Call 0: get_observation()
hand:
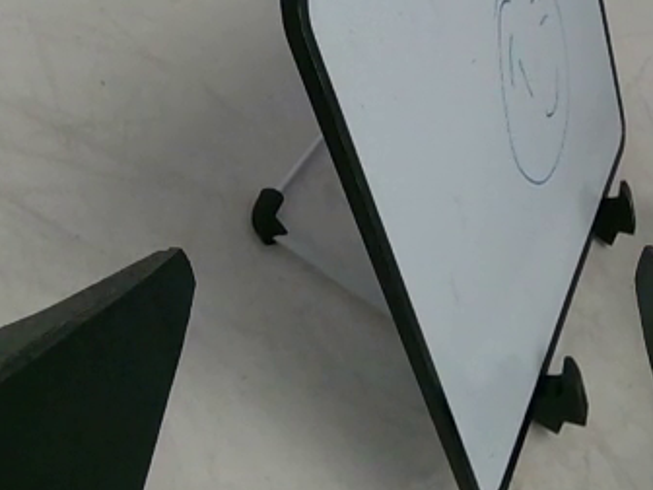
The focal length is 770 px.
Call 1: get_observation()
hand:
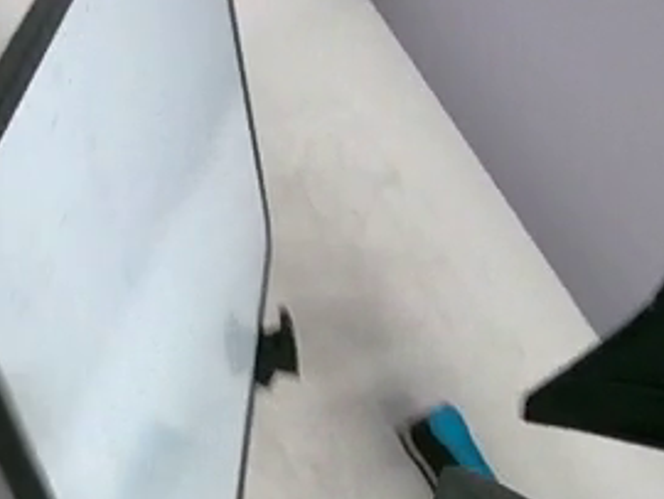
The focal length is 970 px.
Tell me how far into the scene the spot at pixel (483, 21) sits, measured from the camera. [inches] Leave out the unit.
39.2
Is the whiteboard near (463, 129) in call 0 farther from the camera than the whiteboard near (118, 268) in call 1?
Yes
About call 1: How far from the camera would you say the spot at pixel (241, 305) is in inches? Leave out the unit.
15.2
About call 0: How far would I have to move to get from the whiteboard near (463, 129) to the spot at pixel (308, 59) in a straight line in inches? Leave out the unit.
3.7
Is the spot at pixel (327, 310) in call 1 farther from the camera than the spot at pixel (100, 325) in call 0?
Yes
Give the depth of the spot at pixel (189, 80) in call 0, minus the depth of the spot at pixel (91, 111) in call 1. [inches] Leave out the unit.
5.8
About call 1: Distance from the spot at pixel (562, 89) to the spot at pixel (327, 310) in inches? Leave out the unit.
19.7
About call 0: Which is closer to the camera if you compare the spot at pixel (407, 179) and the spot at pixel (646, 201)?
spot at pixel (407, 179)
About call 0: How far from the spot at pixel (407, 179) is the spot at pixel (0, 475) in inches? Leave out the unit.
6.2
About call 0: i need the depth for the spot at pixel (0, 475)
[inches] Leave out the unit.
3.6
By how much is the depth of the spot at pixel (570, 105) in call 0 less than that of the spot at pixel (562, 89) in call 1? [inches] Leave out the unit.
23.0
